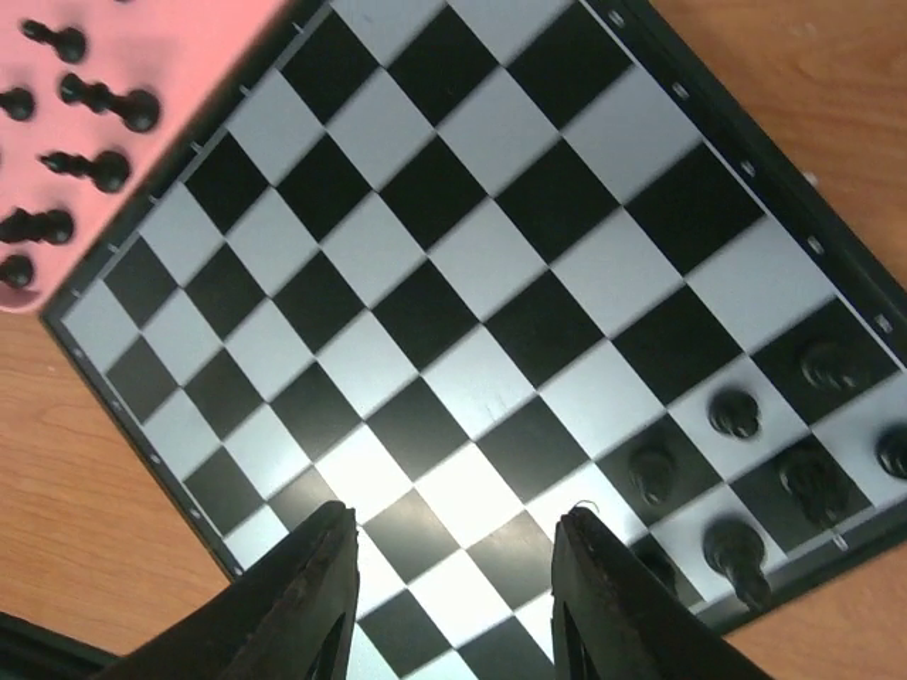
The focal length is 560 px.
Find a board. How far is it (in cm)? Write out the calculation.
Location: (471, 251)
Edge pixels: (253, 68), (732, 626)
Size in pixels = sqrt((732 - 253)^2 + (626 - 68)^2) = 735 px
Actual size ≈ 27.5 cm
Depth = focal length * actual size / size in pixels = 560 * 27.5 / 735 = 21.0 cm
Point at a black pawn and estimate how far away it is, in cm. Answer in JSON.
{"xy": [136, 106], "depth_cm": 23.9}
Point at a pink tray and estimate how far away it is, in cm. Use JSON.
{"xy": [175, 48], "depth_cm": 24.0}
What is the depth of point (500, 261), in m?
0.200
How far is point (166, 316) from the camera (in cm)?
24.3
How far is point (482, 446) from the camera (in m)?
0.210
